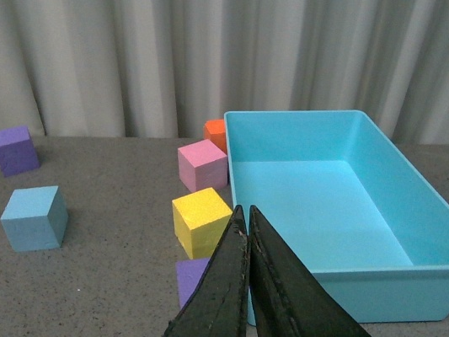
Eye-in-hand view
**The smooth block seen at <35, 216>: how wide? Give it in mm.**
About 85 mm, judging by the image.

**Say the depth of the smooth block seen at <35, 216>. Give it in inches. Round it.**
Estimated at 16 in.

